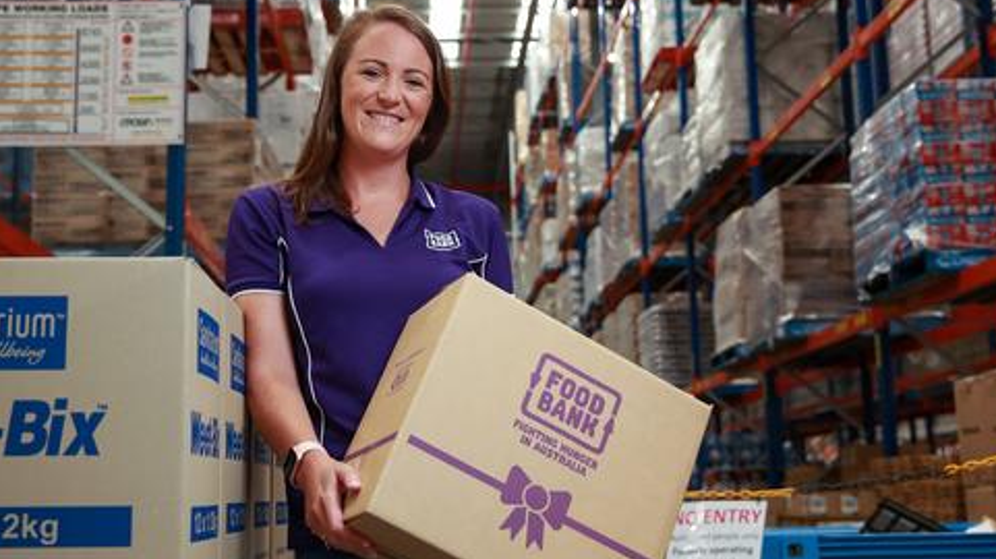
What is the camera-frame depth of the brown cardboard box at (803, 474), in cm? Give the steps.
Edges: (785, 477), (826, 472)
Physical span across the view ≈ 29.8 cm
Span in pixels = √((826 - 785)² + (477 - 472)²) = 41 px
Focal length ≈ 1300 px
Distance = focal length × physical span / span in pixels = 1300 × 29.8 / 41 = 944.9 cm
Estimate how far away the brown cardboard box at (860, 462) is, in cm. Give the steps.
Edges: (843, 458), (886, 458)
Physical span across the view ≈ 25.8 cm
Span in pixels = 886 - 843 = 43 px
Distance = focal length × physical span / span in pixels = 1300 × 25.8 / 43 = 780.0 cm
